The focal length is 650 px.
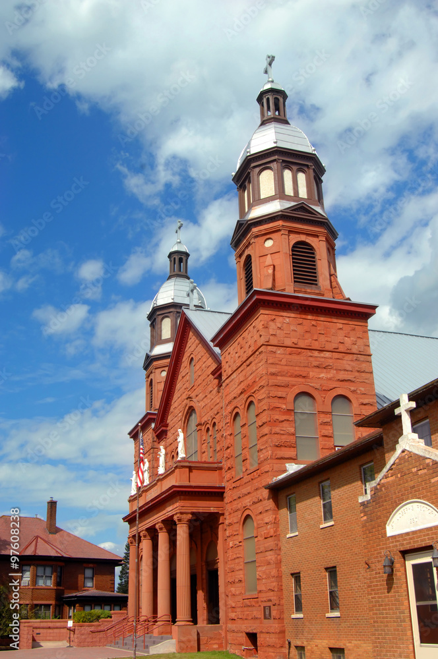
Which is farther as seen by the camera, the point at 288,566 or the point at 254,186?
the point at 254,186

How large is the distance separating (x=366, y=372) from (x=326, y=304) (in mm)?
3474

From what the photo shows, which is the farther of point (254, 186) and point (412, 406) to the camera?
point (254, 186)

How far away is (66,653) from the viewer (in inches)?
1249

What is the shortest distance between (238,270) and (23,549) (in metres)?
32.3

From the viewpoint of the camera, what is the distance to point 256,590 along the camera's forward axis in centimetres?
2553

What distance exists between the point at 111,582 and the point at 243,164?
39.7 m

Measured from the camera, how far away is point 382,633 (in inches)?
535

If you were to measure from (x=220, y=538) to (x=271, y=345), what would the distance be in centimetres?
934

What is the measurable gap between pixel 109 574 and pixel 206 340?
101 ft

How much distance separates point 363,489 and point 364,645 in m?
4.34

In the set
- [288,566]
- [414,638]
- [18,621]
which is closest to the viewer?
[414,638]

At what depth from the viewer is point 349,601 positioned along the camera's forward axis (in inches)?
758

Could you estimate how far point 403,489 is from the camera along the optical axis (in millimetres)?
13328

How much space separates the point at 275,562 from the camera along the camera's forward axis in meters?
23.9

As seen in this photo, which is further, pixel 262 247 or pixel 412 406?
pixel 262 247

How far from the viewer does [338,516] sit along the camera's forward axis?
20.3m

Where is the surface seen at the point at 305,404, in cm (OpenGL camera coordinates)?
(357, -313, -2683)

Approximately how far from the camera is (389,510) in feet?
44.8

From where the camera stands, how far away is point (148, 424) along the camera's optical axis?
5172 cm

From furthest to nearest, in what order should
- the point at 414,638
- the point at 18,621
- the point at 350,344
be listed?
the point at 18,621 > the point at 350,344 > the point at 414,638

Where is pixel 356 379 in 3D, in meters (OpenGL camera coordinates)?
(5.95, -2.18, -27.98)

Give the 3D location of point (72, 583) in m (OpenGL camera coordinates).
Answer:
(-12.03, -20.95, -53.31)
